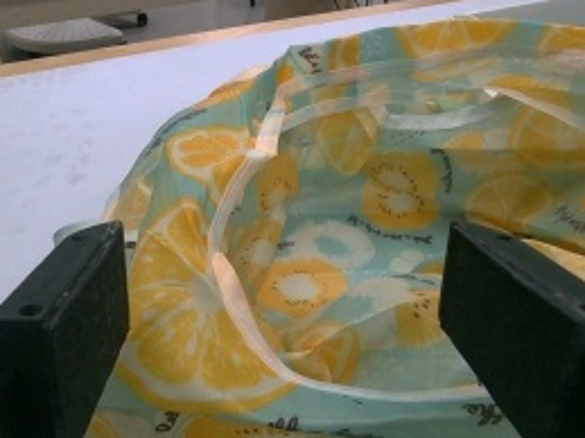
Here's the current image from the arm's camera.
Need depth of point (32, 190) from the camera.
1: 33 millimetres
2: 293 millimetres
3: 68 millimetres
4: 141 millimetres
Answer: 2
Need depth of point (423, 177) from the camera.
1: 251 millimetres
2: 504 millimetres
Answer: 1
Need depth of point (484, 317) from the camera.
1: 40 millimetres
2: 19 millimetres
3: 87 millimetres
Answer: 3
